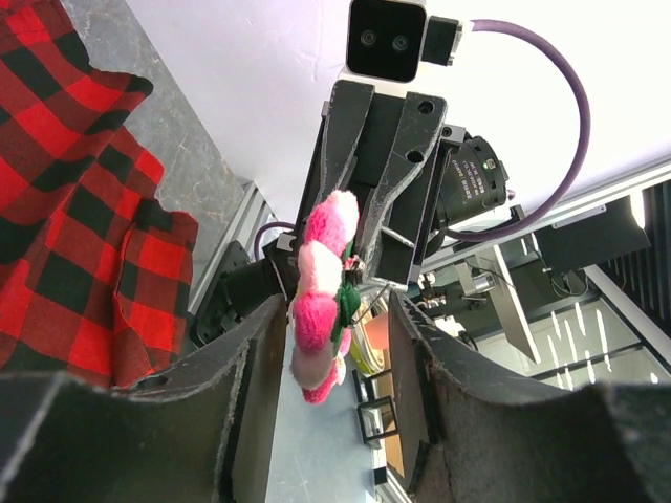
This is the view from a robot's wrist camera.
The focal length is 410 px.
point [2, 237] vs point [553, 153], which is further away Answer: Between point [2, 237] and point [553, 153], the object deeper in the scene is point [553, 153].
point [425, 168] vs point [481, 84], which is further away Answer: Between point [425, 168] and point [481, 84], the object deeper in the scene is point [481, 84].
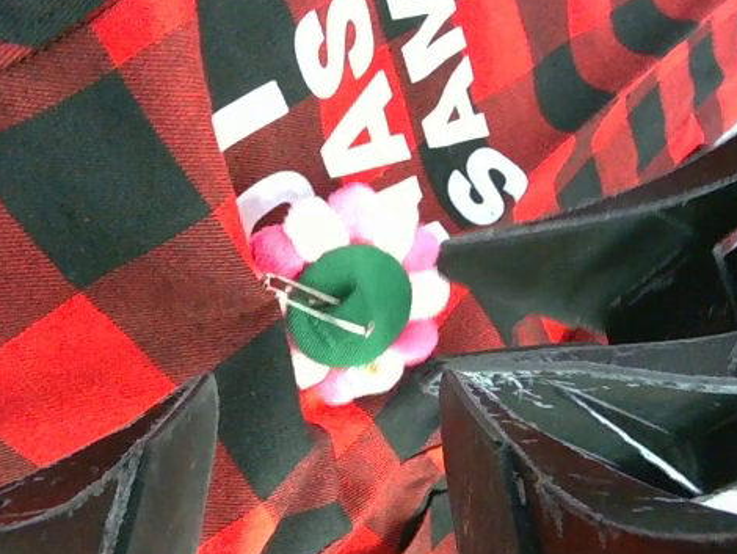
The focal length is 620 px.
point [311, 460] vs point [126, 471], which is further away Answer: Between point [311, 460] and point [126, 471], the object deeper in the scene is point [311, 460].
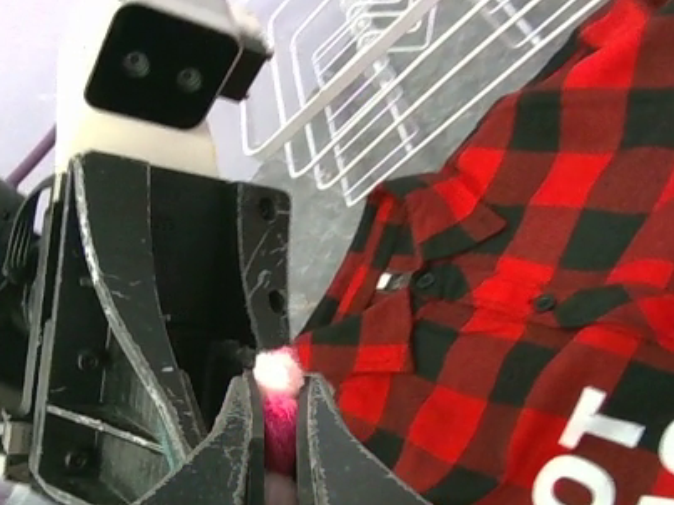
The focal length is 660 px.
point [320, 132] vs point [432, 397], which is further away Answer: Between point [320, 132] and point [432, 397], the object deeper in the scene is point [320, 132].
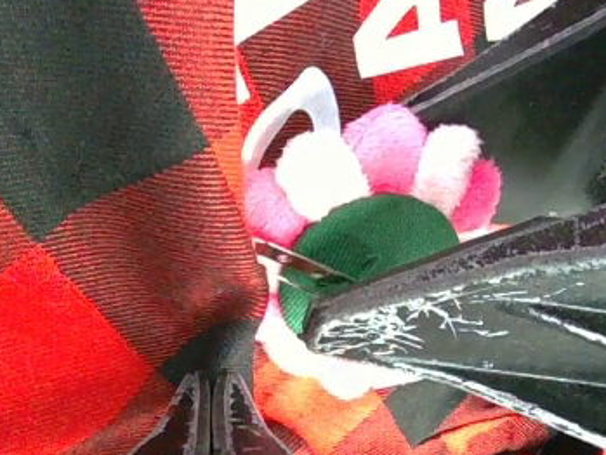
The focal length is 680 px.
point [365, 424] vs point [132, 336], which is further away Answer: Between point [365, 424] and point [132, 336], the object deeper in the scene is point [365, 424].
